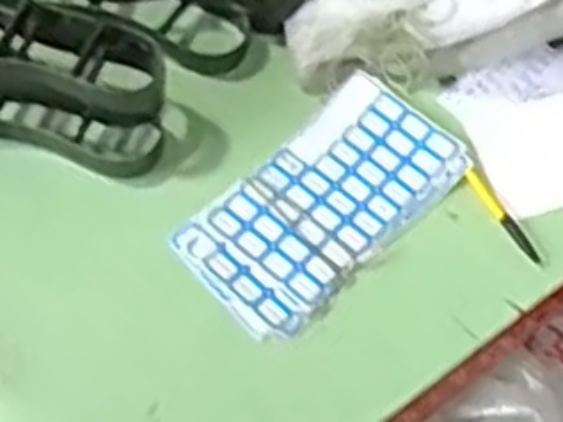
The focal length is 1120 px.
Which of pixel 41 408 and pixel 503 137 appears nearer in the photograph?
pixel 41 408

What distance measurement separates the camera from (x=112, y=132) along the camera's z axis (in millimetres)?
950

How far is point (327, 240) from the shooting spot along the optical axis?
2.975ft

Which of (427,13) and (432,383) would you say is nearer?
(432,383)

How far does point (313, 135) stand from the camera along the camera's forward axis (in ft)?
3.128

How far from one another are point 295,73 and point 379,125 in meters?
0.093

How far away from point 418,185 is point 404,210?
0.027 metres

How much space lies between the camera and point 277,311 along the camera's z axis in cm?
87.6

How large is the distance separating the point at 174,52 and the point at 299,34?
4.33 inches

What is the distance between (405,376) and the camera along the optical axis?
849 mm

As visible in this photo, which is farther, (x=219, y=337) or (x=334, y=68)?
(x=334, y=68)

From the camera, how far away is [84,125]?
0.942 metres

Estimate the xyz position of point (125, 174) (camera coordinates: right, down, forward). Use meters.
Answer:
(-0.130, -0.030, 0.933)

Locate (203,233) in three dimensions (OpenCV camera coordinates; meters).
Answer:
(-0.063, 0.018, 0.909)

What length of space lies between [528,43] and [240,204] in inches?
11.75

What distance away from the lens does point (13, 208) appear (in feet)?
2.987

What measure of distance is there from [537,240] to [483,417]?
149mm

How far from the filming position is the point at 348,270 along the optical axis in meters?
0.894

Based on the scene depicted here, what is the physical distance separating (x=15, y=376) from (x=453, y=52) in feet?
1.532

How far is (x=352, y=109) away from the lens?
962mm

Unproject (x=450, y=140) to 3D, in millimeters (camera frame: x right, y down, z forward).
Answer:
(144, -60, 949)
